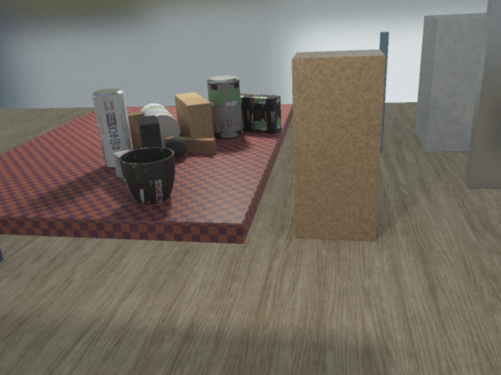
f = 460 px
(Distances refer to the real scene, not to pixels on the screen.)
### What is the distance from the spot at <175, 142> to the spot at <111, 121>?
11.7 centimetres.

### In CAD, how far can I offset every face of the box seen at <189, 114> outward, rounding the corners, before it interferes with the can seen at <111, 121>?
12.2 centimetres.

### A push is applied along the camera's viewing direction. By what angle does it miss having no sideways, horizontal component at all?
68 degrees.

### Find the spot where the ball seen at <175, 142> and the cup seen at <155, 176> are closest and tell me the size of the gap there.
13.1 centimetres.

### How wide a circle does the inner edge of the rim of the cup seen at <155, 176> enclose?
7.3 centimetres.

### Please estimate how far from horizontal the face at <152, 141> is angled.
90 degrees.

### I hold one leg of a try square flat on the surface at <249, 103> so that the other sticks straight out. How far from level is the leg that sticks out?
0 degrees.

